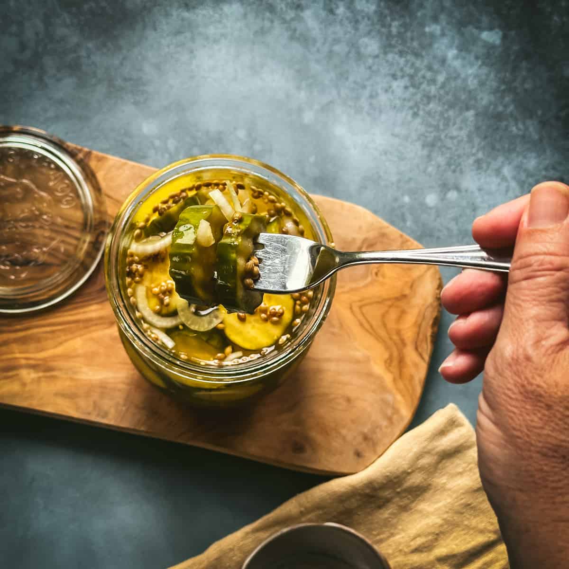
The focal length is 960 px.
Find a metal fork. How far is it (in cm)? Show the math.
Pixel: (325, 261)
Edge pixels: (259, 265), (509, 258)
Size in pixels = √((509 - 259)² + (265 - 258)²) = 250 px
Real size ≈ 11.0 cm
Distance from the camera = focal length · real size / size in pixels = 960 · 11.0 / 250 = 42.2 cm
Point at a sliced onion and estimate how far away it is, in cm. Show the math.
Pixel: (151, 315)
Edge pixels: (134, 293), (173, 327)
Size in pixels = √((173 - 134)² + (327 - 293)²) = 52 px
Real size ≈ 2.4 cm
Distance from the camera = focal length · real size / size in pixels = 960 · 2.4 / 52 = 44.3 cm
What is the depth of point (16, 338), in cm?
49.6
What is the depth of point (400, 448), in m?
0.501
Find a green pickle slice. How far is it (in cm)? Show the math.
Pixel: (236, 263)
Edge pixels: (234, 310), (243, 213)
Size in pixels = √((243 - 234)² + (310 - 213)²) = 97 px
Real size ≈ 4.1 cm
Distance from the camera = focal length · real size / size in pixels = 960 · 4.1 / 97 = 40.6 cm
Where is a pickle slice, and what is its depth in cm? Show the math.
Pixel: (196, 255)
Edge pixels: (192, 303), (198, 205)
Size in pixels = √((198 - 192)² + (303 - 205)²) = 98 px
Real size ≈ 4.1 cm
Distance from the camera = focal length · real size / size in pixels = 960 · 4.1 / 98 = 40.2 cm
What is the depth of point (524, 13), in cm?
57.9
